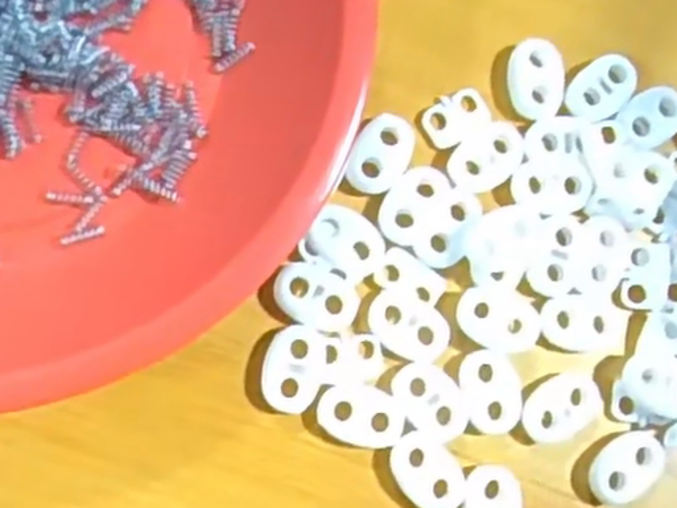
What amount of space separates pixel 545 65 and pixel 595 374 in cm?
8.8

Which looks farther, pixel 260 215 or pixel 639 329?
pixel 639 329

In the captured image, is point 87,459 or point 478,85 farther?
point 478,85

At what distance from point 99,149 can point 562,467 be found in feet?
0.487

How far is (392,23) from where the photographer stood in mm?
253

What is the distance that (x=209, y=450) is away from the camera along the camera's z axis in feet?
0.756

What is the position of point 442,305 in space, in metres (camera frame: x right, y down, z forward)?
(0.028, 0.014, 0.241)

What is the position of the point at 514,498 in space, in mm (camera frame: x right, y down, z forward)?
(46, 64, 234)

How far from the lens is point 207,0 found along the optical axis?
0.242 meters

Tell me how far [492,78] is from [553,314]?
0.068 m

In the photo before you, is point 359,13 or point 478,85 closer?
point 359,13

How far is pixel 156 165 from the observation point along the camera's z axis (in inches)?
9.23

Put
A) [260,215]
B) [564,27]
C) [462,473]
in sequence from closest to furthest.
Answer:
[260,215]
[462,473]
[564,27]

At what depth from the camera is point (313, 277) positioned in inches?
9.29

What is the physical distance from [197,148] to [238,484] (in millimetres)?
88

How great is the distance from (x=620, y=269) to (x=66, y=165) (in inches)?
5.94

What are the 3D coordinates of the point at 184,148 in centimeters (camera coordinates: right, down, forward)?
(-4.0, -2.7, 23.7)

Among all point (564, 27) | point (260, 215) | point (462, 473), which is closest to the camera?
point (260, 215)

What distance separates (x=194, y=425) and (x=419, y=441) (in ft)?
0.191

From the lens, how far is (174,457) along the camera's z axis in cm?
22.8

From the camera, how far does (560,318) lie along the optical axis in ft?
0.805

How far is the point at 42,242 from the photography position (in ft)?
0.753

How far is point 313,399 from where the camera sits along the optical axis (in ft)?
0.762
